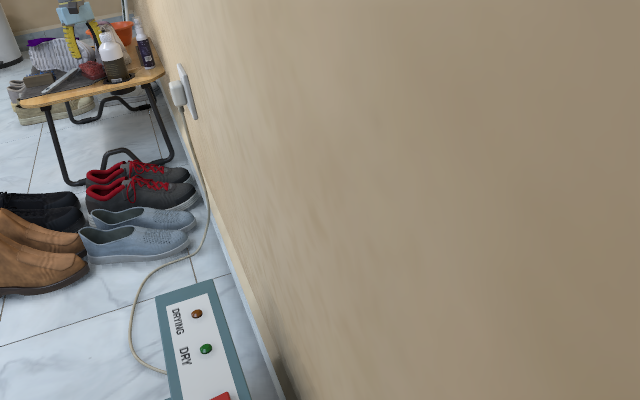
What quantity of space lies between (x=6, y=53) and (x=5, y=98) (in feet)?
2.153

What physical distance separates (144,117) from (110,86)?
545mm

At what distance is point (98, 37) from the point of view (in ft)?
5.090

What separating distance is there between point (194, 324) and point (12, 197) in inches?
38.64

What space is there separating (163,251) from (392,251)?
1.095 meters

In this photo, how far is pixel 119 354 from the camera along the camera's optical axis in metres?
1.003

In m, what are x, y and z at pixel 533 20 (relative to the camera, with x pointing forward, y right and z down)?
(0.106, 0.041, -0.035)

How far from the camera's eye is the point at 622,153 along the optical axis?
0.311 ft

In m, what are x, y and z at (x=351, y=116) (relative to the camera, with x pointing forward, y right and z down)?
(0.219, 0.013, -0.033)

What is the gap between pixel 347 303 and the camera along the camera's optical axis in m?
0.314

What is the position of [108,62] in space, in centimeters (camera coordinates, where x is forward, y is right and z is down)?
(152.7, -59.0, -38.3)

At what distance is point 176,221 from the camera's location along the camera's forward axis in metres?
1.314

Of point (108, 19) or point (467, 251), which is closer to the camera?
point (467, 251)

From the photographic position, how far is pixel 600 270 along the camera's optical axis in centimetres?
10.8

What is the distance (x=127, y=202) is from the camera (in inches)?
54.49

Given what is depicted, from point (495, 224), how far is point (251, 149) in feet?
1.222

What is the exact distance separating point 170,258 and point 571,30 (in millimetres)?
1223

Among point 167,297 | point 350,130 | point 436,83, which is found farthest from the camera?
point 167,297

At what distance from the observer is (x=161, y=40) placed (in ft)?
4.678

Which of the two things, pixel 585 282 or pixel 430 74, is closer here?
pixel 585 282

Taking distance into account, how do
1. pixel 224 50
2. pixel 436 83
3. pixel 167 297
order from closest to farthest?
1. pixel 436 83
2. pixel 224 50
3. pixel 167 297

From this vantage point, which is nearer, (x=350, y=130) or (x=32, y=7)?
(x=350, y=130)

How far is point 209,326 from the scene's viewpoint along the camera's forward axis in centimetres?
67.0
